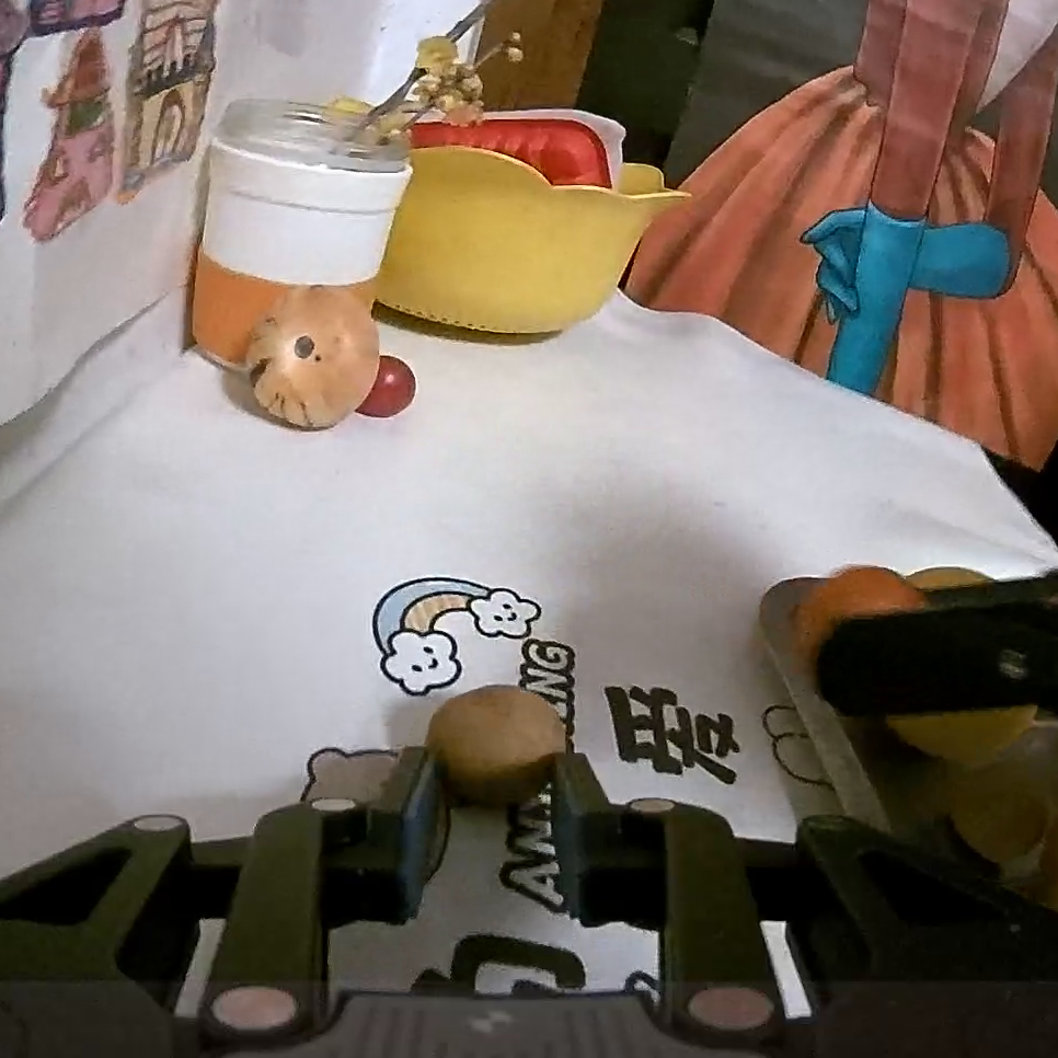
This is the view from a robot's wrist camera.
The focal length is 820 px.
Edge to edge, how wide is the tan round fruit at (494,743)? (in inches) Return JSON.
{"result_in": 1}
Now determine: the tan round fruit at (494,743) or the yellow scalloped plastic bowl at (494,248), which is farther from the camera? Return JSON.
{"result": "yellow scalloped plastic bowl"}
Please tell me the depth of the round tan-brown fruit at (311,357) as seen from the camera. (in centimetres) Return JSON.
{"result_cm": 27}
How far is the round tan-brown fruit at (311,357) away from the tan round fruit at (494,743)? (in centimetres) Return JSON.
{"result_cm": 17}
